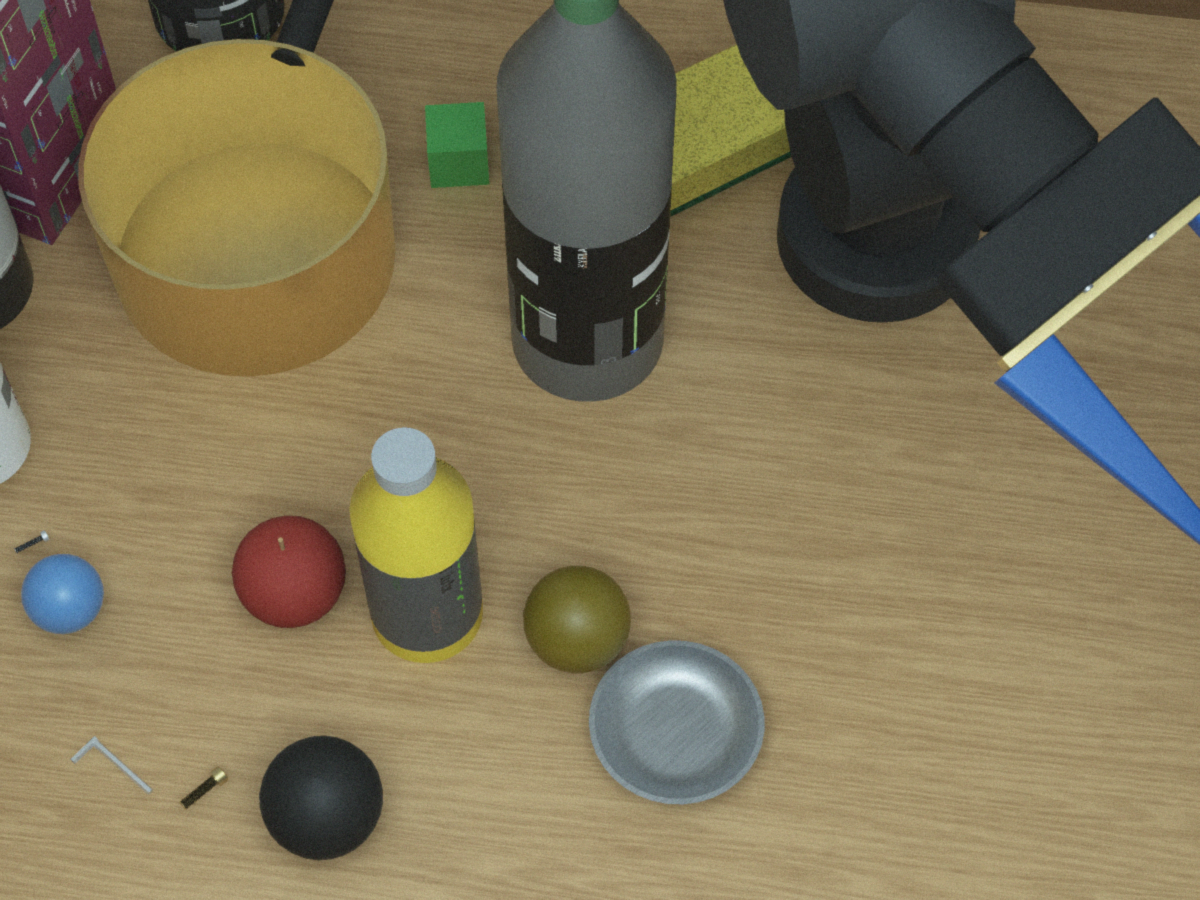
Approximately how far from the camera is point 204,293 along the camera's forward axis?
1.214m

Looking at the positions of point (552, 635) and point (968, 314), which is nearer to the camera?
point (968, 314)

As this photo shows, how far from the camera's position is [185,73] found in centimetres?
130.1

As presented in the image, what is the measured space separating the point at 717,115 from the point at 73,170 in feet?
1.245

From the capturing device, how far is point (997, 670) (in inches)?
47.53

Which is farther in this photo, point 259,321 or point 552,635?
point 259,321

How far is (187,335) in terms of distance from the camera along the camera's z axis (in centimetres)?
126.2

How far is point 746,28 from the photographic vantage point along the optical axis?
956 mm

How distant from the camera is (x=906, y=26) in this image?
907 mm

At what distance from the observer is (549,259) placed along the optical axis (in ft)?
3.830

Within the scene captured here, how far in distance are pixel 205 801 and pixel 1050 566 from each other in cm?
47.0

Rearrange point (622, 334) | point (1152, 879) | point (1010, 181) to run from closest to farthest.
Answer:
point (1010, 181) < point (1152, 879) < point (622, 334)

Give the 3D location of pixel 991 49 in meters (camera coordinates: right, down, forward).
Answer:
(0.157, -0.160, 0.907)

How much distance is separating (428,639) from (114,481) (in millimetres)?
213

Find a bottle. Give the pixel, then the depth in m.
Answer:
(417, 549), 1.098 m

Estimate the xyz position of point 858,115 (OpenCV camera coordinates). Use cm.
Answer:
(13.6, -17.6, 119.5)

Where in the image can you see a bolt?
[205, 787]

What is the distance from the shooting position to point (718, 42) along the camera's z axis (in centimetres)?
141.2

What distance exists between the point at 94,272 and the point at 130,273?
10.8cm
